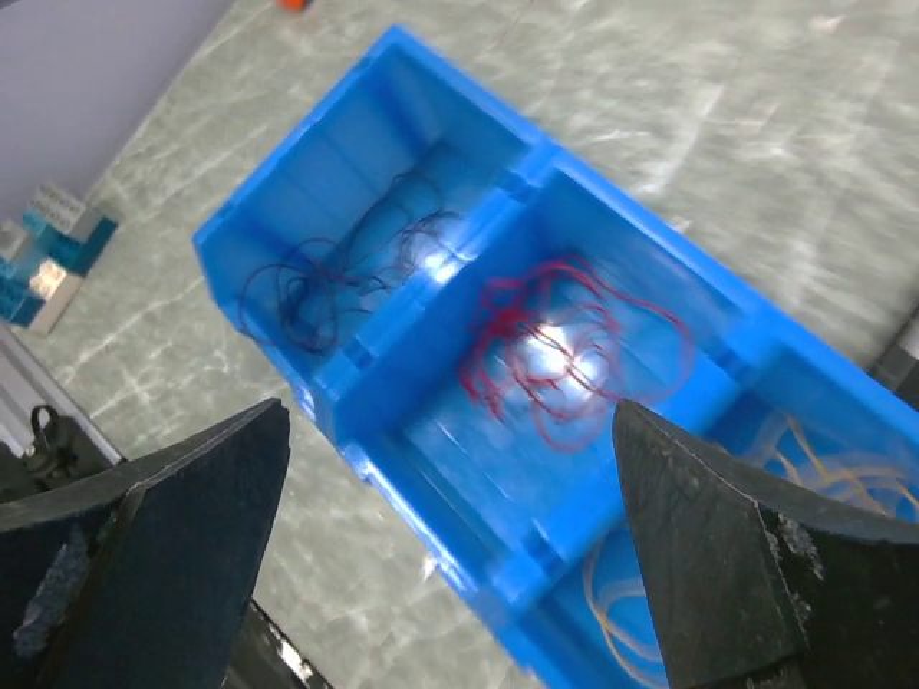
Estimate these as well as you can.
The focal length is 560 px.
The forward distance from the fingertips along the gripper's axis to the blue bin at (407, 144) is 33.1 centimeters.
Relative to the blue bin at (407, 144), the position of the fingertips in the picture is lower.
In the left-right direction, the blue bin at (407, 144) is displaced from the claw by 5.0 centimeters left.
